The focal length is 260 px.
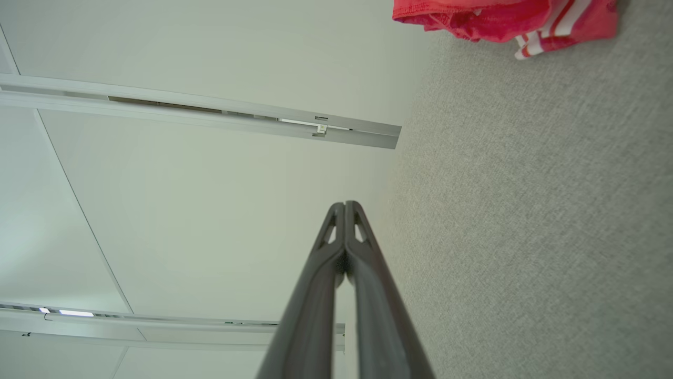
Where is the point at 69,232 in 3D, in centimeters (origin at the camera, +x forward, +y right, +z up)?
(90.8, -98.3, -16.0)

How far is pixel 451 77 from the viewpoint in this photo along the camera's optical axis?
0.892ft

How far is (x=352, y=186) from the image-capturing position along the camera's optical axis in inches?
33.47

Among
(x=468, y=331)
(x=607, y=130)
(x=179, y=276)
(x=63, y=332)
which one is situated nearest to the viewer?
(x=607, y=130)

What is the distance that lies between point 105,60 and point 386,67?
0.69m

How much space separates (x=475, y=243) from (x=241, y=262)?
3.268 ft

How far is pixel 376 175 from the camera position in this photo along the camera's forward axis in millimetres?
830

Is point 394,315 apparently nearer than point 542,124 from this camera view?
Yes

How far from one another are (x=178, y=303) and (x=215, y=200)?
666mm

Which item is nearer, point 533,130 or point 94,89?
point 533,130

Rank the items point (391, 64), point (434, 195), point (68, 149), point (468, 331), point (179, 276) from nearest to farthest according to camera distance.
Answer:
point (468, 331)
point (434, 195)
point (391, 64)
point (68, 149)
point (179, 276)

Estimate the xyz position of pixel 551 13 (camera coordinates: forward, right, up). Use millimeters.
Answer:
(130, 113, 92)

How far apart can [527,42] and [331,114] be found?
57.0 centimetres

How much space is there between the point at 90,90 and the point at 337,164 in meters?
0.69

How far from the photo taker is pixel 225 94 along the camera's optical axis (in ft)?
2.18

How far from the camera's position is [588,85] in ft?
0.44

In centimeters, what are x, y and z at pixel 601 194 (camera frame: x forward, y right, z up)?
(12.4, 13.1, -0.3)

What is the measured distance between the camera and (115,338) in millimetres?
1272

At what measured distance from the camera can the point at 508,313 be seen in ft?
0.56

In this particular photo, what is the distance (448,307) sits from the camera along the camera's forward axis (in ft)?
0.75

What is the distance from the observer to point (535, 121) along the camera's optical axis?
0.16 m

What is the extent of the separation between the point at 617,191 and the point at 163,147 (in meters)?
0.91
